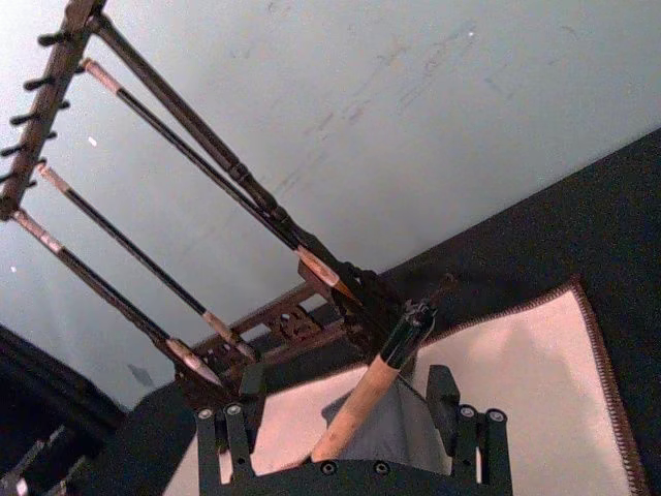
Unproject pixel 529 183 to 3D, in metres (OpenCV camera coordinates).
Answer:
(0.193, -0.062, 0.388)

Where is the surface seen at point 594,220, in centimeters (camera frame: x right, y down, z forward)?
(19.8, -2.1, 30.0)

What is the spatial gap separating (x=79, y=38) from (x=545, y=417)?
36.0 centimetres

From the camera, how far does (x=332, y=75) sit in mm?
383

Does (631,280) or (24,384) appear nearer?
(631,280)

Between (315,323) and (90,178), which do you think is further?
(90,178)

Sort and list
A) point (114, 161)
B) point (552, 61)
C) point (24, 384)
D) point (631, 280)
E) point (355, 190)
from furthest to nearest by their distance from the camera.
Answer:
point (24, 384)
point (114, 161)
point (355, 190)
point (552, 61)
point (631, 280)

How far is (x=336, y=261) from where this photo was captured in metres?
0.306

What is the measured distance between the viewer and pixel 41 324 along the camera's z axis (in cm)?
87.7

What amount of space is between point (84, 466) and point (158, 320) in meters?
0.342

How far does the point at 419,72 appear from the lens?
1.178 feet

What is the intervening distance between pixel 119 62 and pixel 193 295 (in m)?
0.350

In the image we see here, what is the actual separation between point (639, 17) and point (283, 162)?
329 mm

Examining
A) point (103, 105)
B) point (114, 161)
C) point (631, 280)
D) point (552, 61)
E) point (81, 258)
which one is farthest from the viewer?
point (81, 258)

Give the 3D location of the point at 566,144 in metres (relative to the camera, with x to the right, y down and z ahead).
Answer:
(0.212, -0.093, 0.358)

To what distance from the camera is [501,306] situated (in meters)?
0.307

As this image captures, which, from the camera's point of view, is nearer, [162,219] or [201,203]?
[201,203]

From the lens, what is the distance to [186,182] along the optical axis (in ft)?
1.692

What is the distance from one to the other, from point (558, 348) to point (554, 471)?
7.2 cm

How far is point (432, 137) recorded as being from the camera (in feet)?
1.280

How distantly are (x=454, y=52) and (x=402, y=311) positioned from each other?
0.225m

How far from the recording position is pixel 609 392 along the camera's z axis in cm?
20.3

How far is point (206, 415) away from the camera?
0.452 feet
